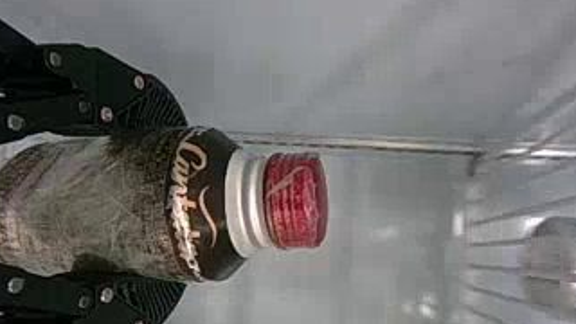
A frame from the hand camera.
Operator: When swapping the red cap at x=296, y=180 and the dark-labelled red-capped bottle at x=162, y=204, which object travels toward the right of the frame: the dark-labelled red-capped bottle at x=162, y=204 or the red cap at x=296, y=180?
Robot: The dark-labelled red-capped bottle
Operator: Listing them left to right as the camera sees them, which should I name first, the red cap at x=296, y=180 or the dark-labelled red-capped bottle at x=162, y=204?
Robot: The dark-labelled red-capped bottle
